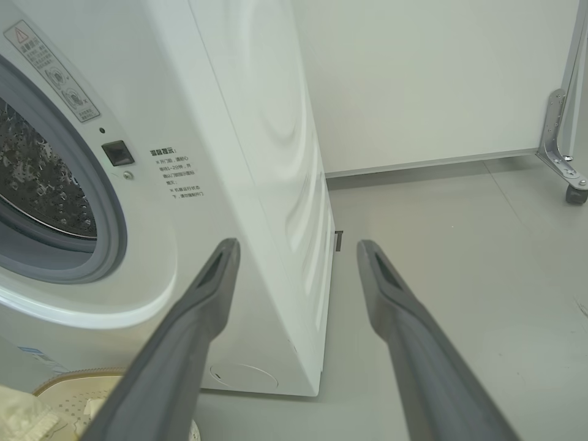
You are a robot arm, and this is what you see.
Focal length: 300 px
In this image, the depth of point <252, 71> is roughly 311 millimeters.
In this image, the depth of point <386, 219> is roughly 807 millimeters.
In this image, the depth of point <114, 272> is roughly 361 millimeters.
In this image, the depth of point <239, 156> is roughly 266 millimeters.
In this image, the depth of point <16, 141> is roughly 506 millimeters.
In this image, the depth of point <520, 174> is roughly 835 millimeters.
